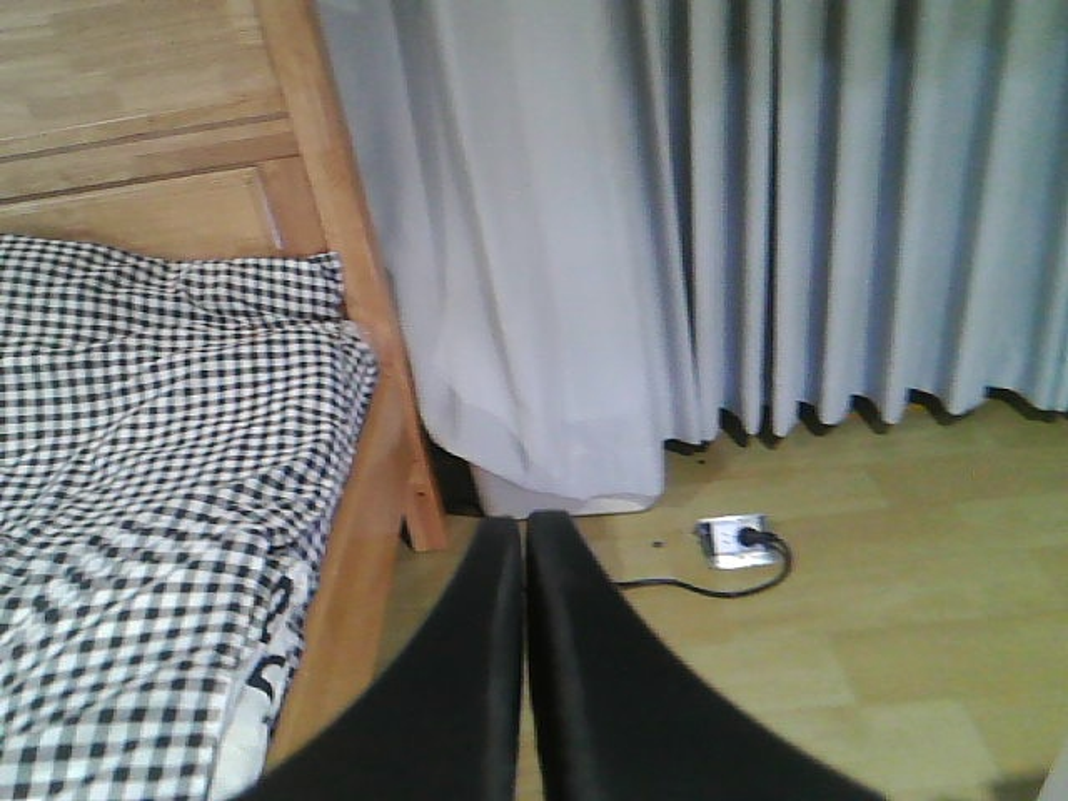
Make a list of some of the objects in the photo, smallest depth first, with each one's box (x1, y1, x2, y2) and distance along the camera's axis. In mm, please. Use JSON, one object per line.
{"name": "black white checkered bedsheet", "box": [0, 235, 375, 801], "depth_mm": 945}
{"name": "wooden bed", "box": [0, 0, 444, 764], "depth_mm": 1121}
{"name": "white curtain", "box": [320, 0, 1068, 506], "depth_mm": 1292}
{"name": "black power cord", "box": [614, 527, 793, 599], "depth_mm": 1357}
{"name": "white electrical socket box", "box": [694, 514, 776, 569], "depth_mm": 1365}

